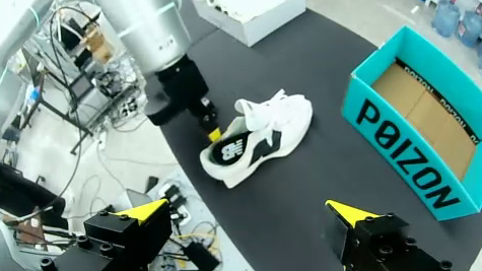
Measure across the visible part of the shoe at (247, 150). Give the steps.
Real span ≈ 24.6 cm
Edges: (225, 183), (286, 95)
Span in pixels = √((286 - 225)² + (183 - 95)²) = 107 px
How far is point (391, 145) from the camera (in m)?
0.39
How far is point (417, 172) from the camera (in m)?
0.35
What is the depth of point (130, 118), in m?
1.75
